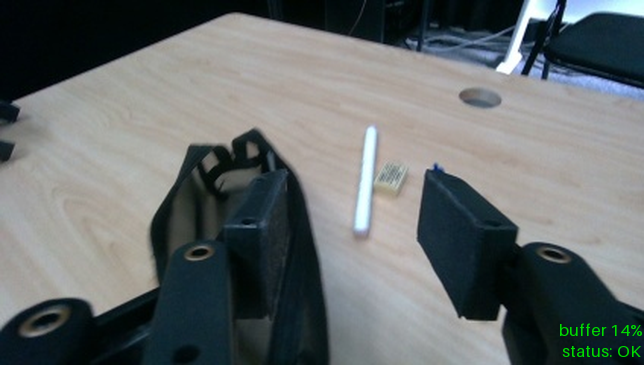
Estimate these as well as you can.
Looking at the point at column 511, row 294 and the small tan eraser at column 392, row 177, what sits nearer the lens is the point at column 511, row 294.
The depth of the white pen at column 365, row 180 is 30 cm.
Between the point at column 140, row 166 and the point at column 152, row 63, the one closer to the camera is the point at column 140, row 166.
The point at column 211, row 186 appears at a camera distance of 30 cm.
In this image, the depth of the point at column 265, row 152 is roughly 27 cm.
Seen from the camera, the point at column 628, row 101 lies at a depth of 38 cm.
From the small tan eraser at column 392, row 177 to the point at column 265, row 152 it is 12 cm.
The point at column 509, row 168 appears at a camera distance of 32 cm.
